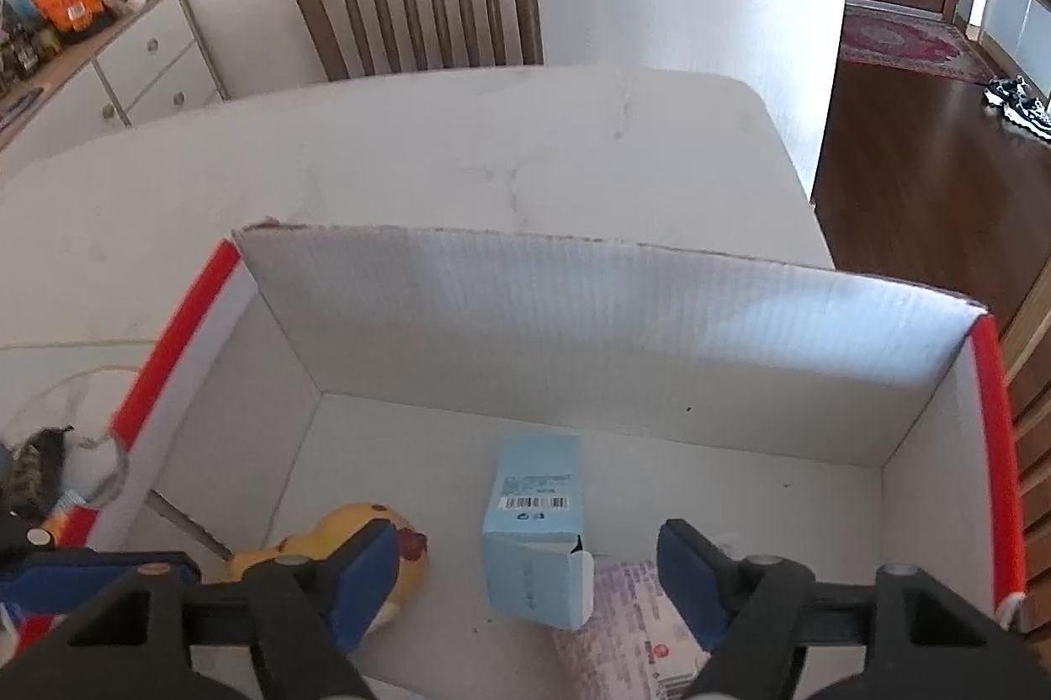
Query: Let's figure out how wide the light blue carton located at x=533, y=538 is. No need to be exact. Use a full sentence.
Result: For the light blue carton located at x=533, y=538, the width is 31 mm.
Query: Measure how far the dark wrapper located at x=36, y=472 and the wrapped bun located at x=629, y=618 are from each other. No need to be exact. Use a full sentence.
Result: The distance separating the dark wrapper located at x=36, y=472 and the wrapped bun located at x=629, y=618 is roughly 327 mm.
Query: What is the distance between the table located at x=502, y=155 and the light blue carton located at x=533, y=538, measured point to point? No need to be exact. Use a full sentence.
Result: Between the table located at x=502, y=155 and the light blue carton located at x=533, y=538, the distance is 300 mm.
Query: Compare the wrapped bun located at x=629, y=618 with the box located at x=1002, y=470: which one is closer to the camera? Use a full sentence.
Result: Between the wrapped bun located at x=629, y=618 and the box located at x=1002, y=470, the one that comes first in depth is the box.
